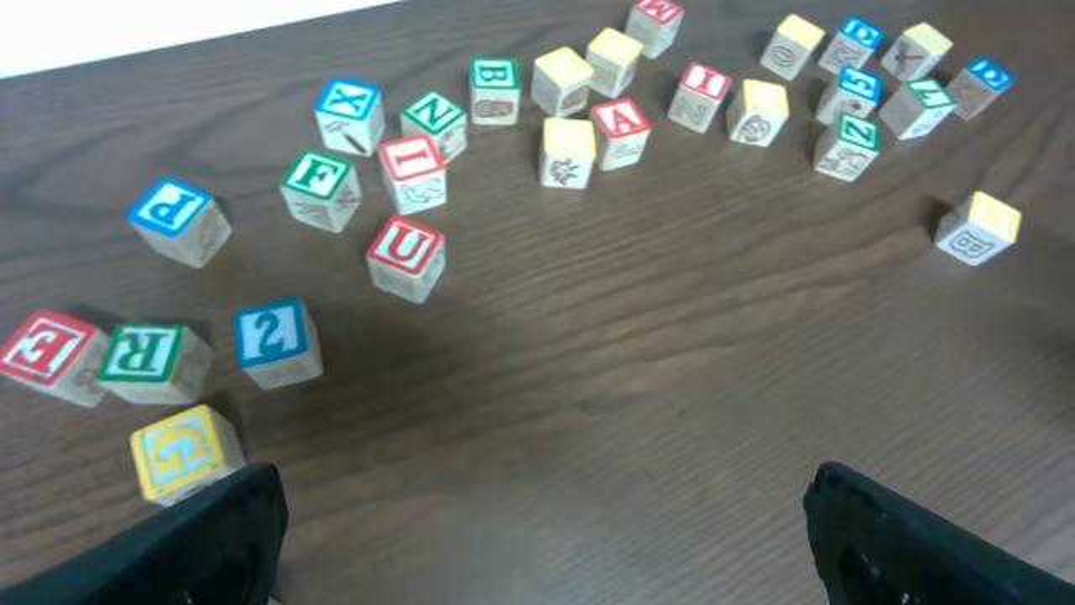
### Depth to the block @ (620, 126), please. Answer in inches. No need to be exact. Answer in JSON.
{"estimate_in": 13}

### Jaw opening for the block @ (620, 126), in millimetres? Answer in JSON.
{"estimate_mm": 30}

